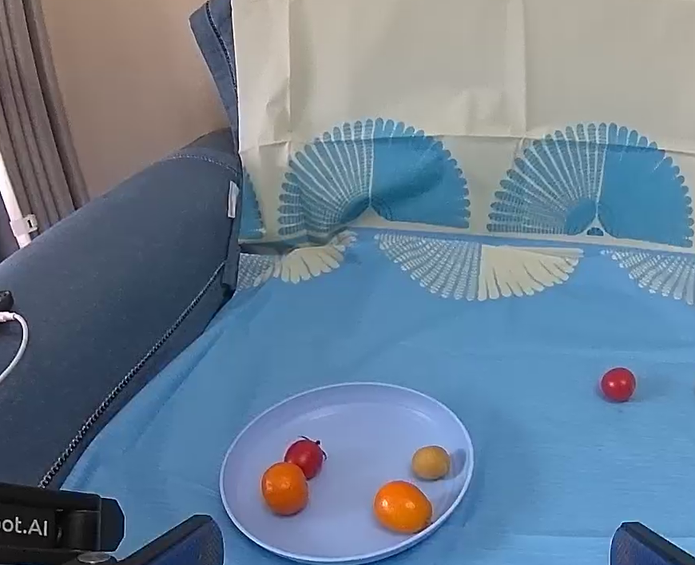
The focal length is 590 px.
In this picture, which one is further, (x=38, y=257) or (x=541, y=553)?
(x=38, y=257)

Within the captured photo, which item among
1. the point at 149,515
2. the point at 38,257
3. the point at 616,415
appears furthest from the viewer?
the point at 38,257

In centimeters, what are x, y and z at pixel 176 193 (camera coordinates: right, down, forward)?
(-21.9, -11.8, 74.6)

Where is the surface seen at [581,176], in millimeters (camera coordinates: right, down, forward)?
(293, -143, 716)

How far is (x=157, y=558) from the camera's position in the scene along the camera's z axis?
9.7 centimetres

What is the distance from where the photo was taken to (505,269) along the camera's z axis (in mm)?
705

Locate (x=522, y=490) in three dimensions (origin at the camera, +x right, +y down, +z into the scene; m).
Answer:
(0.130, 0.153, 0.413)

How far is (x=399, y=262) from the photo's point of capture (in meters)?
0.741

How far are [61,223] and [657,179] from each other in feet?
2.421

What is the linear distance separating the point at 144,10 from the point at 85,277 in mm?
649

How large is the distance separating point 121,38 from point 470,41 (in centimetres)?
67.0

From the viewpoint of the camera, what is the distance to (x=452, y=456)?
0.441 m

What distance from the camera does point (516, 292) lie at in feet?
2.189

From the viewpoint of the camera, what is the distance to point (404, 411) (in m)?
0.498

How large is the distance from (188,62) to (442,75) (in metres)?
0.502

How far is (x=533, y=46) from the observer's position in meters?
0.690

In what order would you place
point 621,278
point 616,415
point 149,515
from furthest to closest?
1. point 621,278
2. point 616,415
3. point 149,515

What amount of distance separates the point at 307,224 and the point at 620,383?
0.474m

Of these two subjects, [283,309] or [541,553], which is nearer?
[541,553]

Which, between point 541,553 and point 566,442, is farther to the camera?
point 566,442

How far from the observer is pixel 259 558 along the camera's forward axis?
0.383 m

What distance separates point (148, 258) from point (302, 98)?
11.88 inches

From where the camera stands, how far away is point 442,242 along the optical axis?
76.1 cm
